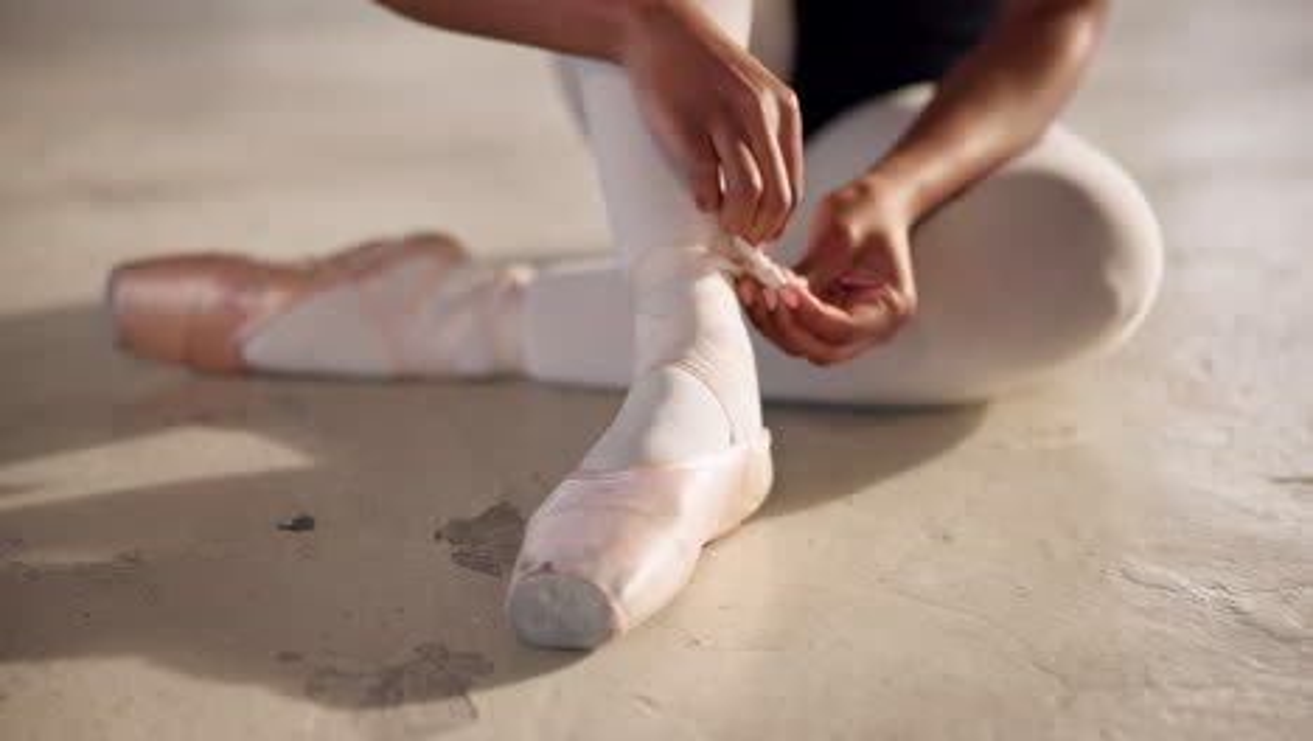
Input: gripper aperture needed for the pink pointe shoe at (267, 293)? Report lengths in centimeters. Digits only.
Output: 8
